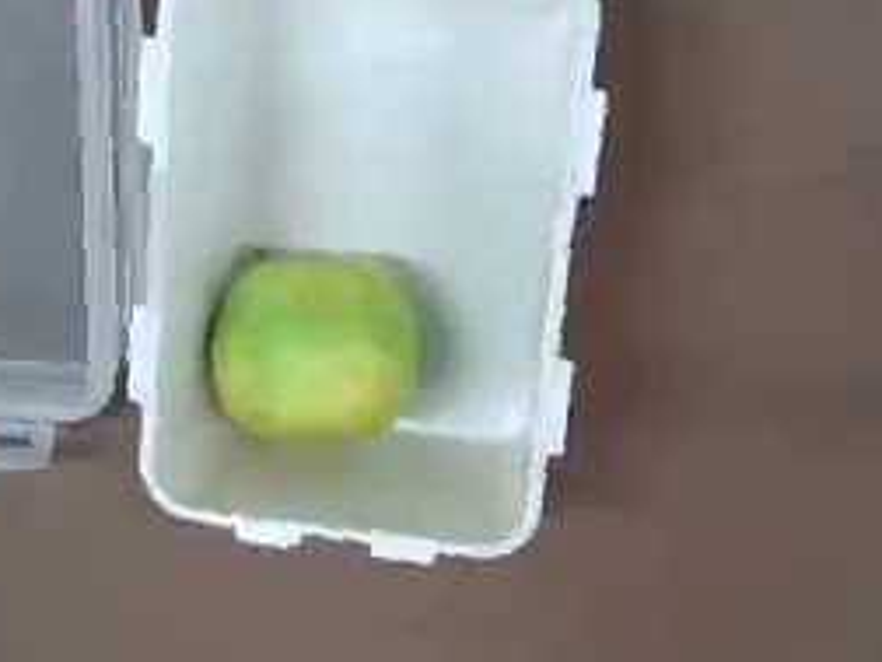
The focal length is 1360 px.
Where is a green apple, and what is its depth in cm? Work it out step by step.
Position in the image: (313, 338)
Edge pixels: (211, 348), (418, 348)
Span in pixels = 418 - 211 = 207 px
Physical span ~ 7.8 cm
Depth = focal length * physical span / span in pixels = 1360 * 7.8 / 207 = 51.2 cm
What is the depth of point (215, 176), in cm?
52.4
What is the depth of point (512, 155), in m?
0.567
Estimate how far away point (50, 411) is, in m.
0.580
